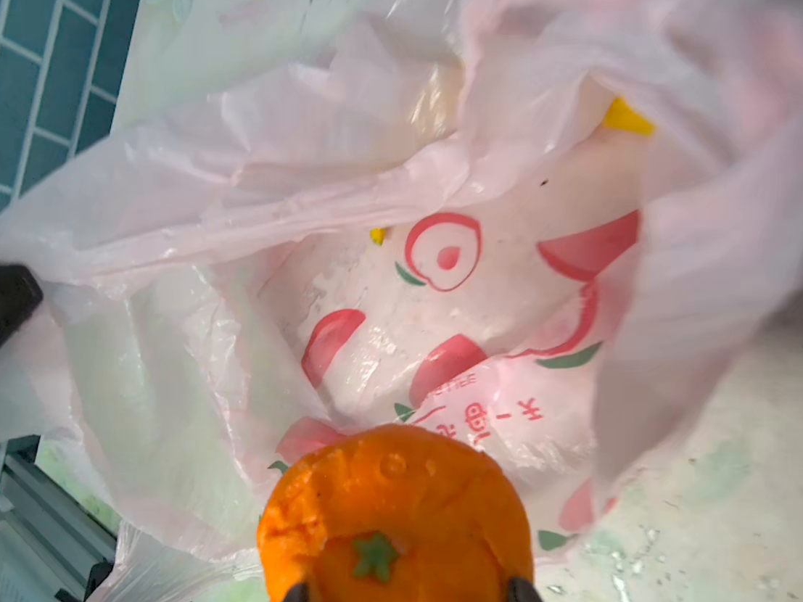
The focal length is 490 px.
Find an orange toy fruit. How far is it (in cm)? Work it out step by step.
Position in the image: (394, 519)
Edge pixels: (266, 583), (507, 583)
Apparent size = 507 - 266 = 241 px
Physical size ~ 4.3 cm
Depth = focal length * physical size / apparent size = 490 * 4.3 / 241 = 8.7 cm
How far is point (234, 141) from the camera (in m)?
0.186
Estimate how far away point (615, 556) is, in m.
0.240
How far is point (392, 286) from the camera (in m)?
0.312
